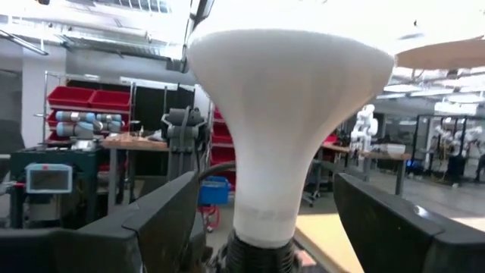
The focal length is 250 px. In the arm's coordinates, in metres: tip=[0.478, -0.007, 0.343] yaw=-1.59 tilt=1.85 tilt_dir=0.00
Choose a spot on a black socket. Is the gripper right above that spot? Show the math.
Black socket: at (261, 254)
Where the gripper would land: (267, 181)
Error right in the image ~ 0.000 m
Error up in the image ~ 0.001 m
Image right, in the arm's axes = (cos(yaw), sin(yaw)) = (cos(-1.59), sin(-1.59)) = (-0.019, -1.000)
Image up, in the arm's axes = (-sin(yaw), cos(yaw)) = (1.000, -0.019)
Move = error right * image right + error up * image up = 0.000 * (-0.019, -1.000) + 0.001 * (1.000, -0.019) = (0.001, 0.000) m
New position = tip + move = (0.478, -0.007) + (0.001, 0.000) = (0.479, -0.007) m
Length of the move = sqrt(0.001**2 + 0.000**2) = 0.001 m
Lined up (within 0.02 m)? 0.001 < 0.02, so yes
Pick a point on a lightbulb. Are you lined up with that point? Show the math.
Lightbulb: at (292, 130)
Where the gripper would land: (267, 181)
Error right in the image ~ 0.007 m
Error up in the image ~ -0.010 m (as if seen from straight overhead; perspective puts the point's pixel above the landing spot)
Image right, in the arm's axes = (cos(yaw), sin(yaw)) = (cos(-1.59), sin(-1.59)) = (-0.019, -1.000)
Image up, in the arm's axes = (-sin(yaw), cos(yaw)) = (1.000, -0.019)
Move = error right * image right + error up * image up = 0.007 * (-0.019, -1.000) + (-0.010) * (1.000, -0.019) = (-0.010, -0.007) m
New position = tip + move = (0.478, -0.007) + (-0.010, -0.007) = (0.468, -0.014) m
Length of the move = sqrt((-0.010)**2 + (-0.007)**2) = 0.012 m
Lined up (within 0.02 m)? 0.012 < 0.02, so yes
